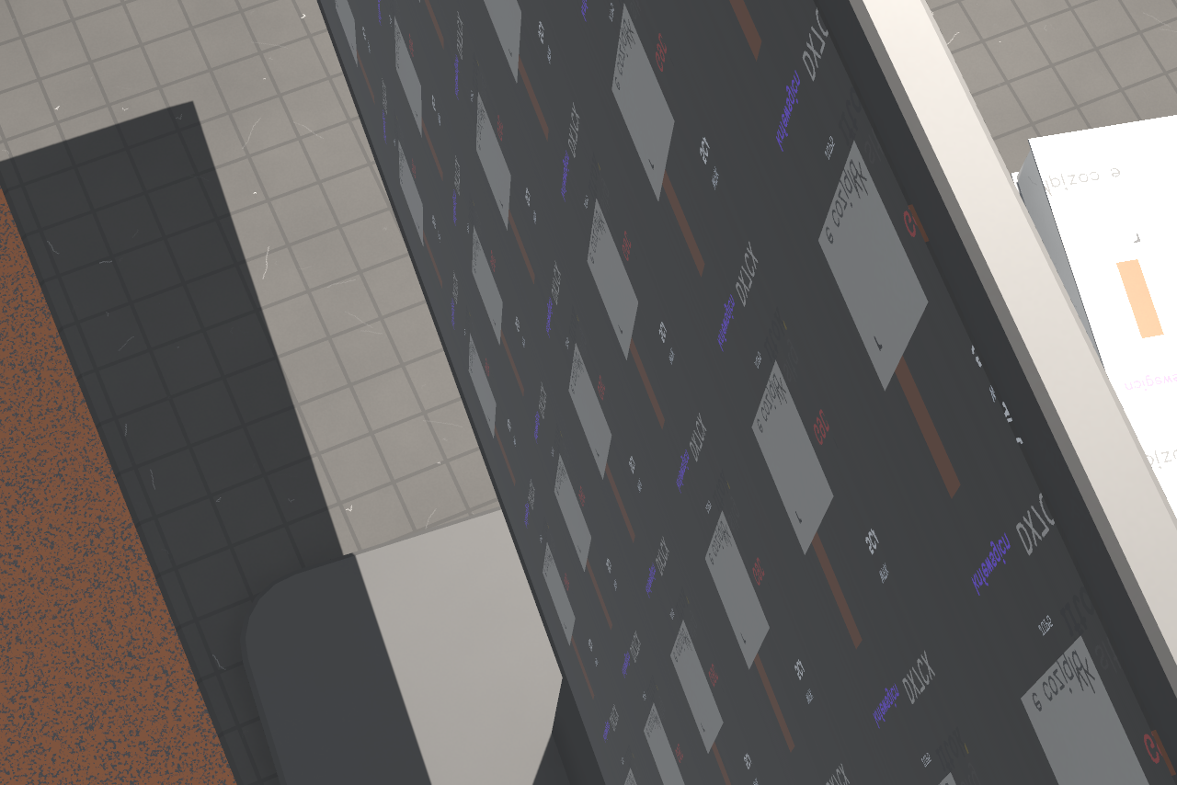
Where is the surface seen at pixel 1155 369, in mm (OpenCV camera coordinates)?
(203, -8, 771)

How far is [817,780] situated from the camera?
0.35 m

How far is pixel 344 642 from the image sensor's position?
0.73 metres

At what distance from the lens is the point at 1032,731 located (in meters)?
0.24

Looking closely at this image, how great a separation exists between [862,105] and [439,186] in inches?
12.28

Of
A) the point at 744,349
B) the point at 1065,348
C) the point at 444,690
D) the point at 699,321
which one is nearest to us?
the point at 1065,348

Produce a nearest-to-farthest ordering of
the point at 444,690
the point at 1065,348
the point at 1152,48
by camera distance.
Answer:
the point at 1065,348
the point at 444,690
the point at 1152,48

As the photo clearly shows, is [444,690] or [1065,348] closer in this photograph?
[1065,348]

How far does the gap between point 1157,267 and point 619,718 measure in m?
0.36

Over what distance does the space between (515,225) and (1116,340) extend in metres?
0.38

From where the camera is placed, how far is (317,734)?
0.72 m

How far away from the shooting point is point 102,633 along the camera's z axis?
1467 mm

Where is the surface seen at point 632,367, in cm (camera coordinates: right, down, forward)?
(0.8, -0.5, 38.8)

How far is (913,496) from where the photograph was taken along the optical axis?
0.26 metres

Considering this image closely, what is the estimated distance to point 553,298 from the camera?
0.44 meters

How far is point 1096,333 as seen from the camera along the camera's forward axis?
0.78 m

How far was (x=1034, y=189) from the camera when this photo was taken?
2.666 ft

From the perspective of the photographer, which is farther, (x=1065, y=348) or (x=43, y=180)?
(x=43, y=180)

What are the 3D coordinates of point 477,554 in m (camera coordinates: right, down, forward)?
(-0.038, 0.056, 0.746)

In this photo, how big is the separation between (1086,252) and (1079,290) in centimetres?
1.6

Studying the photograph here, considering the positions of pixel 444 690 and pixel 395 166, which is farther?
pixel 444 690

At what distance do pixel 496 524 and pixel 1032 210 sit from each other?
9.50 inches

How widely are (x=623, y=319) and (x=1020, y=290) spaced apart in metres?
0.17
